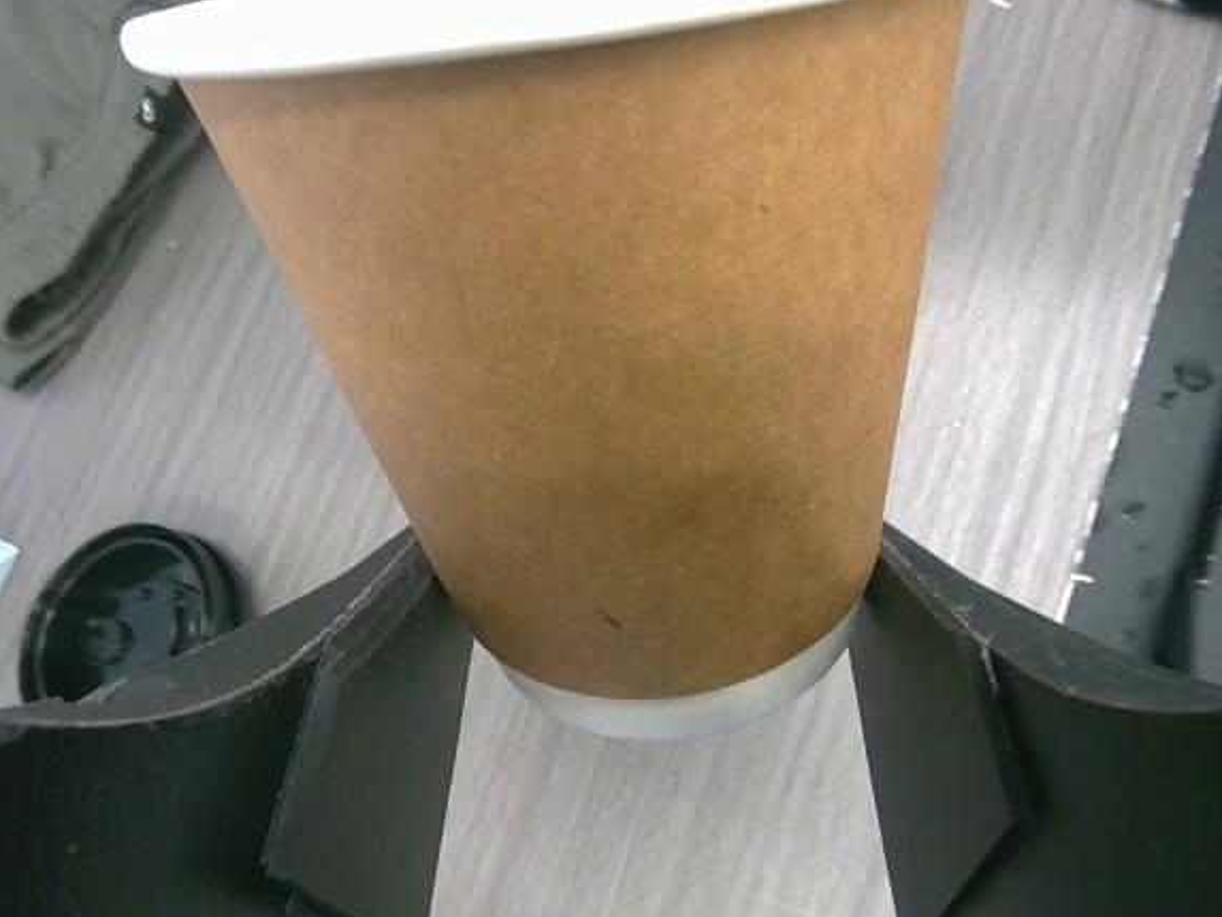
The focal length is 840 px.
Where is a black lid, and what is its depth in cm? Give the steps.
Pixel: (146, 596)
Edge pixels: (22, 646), (221, 559)
Span in the image = √((221 − 22)² + (646 − 559)²) = 217 px
True span ≈ 8.7 cm
Depth = focal length × true span / span in the image = 840 × 8.7 / 217 = 33.7 cm
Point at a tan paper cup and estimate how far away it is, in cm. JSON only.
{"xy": [589, 197], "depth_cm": 6.5}
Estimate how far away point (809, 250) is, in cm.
7.4
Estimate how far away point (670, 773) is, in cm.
31.7
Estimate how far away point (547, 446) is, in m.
0.082
